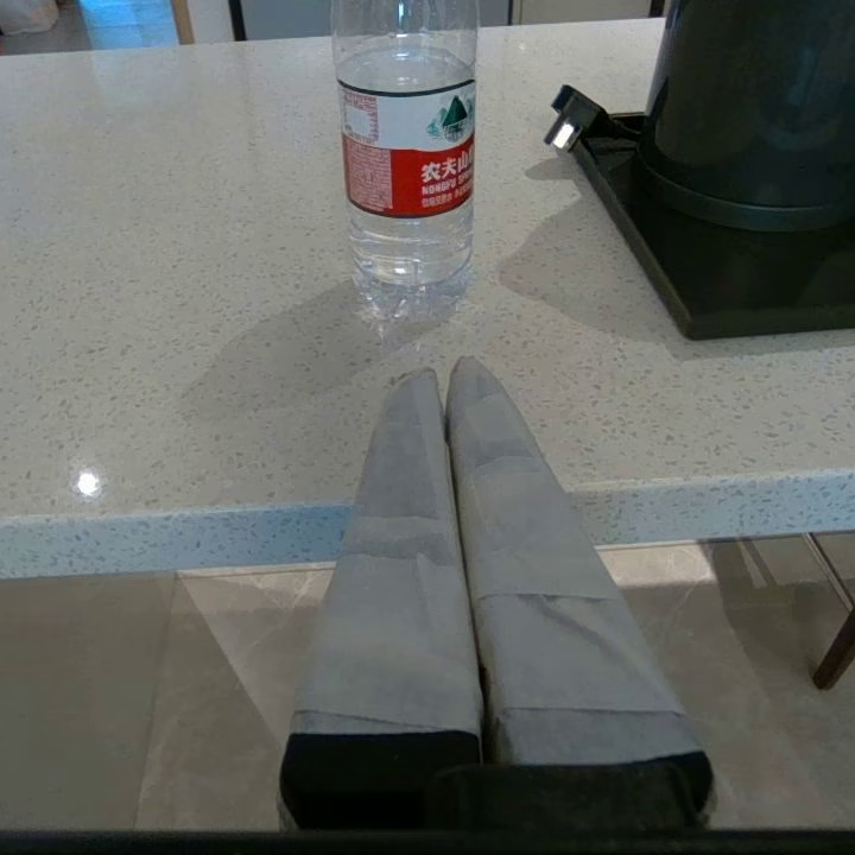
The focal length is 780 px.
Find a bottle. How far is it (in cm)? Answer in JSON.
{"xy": [404, 39], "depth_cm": 31.7}
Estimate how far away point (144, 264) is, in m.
0.461
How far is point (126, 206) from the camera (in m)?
0.514
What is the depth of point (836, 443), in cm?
33.5
